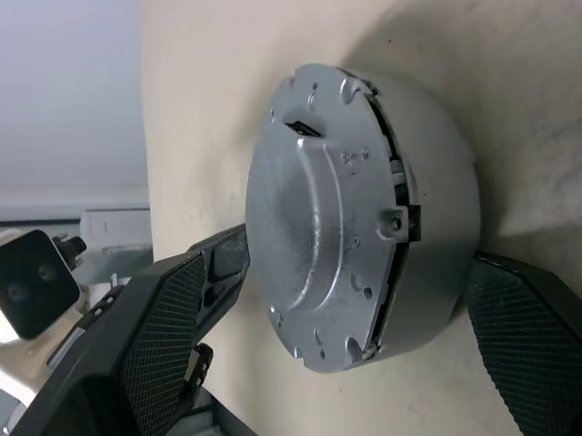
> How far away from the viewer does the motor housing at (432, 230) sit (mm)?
80 millimeters
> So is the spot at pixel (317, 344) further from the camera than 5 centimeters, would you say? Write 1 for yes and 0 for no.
1
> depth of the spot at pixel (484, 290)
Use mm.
81 millimeters
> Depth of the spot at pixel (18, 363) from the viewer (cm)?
15 centimeters
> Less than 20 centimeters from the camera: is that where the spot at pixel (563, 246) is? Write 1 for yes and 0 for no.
1
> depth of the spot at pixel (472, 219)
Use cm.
8 centimeters
